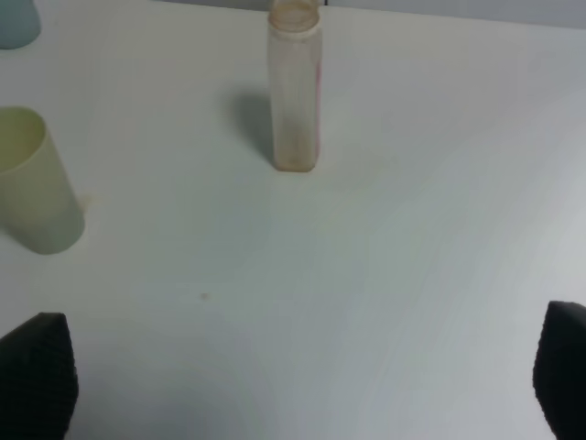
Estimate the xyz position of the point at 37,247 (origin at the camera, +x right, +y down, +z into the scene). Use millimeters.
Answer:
(-197, 19, 432)

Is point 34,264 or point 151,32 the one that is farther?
point 151,32

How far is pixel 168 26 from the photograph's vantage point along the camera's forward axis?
65.1 cm

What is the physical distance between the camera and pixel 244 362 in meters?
0.38

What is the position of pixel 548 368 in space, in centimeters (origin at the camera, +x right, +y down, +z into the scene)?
(5.4, 3.0, 11.7)

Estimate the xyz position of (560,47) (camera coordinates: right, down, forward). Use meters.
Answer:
(0.300, -0.196, 0.620)

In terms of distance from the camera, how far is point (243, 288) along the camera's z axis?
1.367 feet

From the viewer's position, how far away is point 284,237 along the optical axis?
1.472 feet

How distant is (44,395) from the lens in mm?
105

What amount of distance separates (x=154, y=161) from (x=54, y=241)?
118 millimetres

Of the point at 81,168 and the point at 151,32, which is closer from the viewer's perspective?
the point at 81,168

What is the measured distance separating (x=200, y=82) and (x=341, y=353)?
336 mm

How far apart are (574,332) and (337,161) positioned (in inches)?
15.99

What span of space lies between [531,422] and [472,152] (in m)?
0.25

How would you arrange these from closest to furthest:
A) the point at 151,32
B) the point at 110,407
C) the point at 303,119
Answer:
the point at 110,407 < the point at 303,119 < the point at 151,32

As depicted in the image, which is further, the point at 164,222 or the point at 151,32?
the point at 151,32

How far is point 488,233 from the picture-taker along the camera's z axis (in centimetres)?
45.0

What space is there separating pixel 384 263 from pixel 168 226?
0.582 ft

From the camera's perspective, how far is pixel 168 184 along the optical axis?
0.49 m

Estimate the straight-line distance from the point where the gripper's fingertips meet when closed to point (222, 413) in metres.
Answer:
0.26

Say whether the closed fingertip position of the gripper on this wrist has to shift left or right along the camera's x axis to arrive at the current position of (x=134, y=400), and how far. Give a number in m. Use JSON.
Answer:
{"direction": "left", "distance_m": 0.106}

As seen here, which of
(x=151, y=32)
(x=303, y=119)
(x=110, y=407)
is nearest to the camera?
(x=110, y=407)

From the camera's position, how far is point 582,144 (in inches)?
20.35

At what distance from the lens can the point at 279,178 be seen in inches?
19.36

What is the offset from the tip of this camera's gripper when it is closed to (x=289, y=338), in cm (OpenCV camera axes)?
(-0.6, 5.1, 27.0)

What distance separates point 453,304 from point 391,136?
18.8 cm

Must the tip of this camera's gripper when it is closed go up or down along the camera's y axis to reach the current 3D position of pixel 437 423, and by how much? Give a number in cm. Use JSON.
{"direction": "down", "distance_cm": 9.5}
